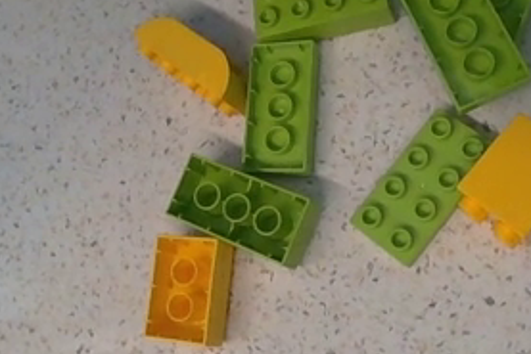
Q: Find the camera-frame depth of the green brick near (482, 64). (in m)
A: 0.312 m
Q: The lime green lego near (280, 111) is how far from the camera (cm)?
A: 35.8 cm
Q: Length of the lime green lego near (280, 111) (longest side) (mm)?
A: 65 mm
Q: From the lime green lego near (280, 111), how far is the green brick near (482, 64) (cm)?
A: 9.4 cm
